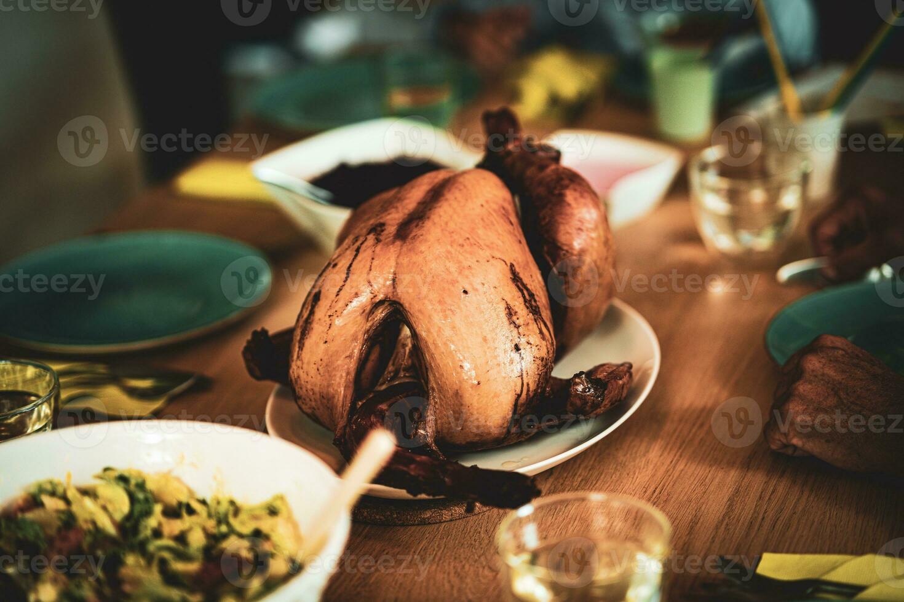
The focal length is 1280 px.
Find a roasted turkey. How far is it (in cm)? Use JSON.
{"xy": [455, 317], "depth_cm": 80.4}
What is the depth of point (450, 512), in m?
0.835
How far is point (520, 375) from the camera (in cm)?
81.9
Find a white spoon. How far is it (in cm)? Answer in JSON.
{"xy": [350, 488], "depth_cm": 70.2}
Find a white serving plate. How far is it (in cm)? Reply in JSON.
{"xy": [540, 448], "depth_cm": 85.6}
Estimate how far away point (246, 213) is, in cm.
135.0
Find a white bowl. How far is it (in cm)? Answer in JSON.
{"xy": [351, 153], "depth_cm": 122.7}
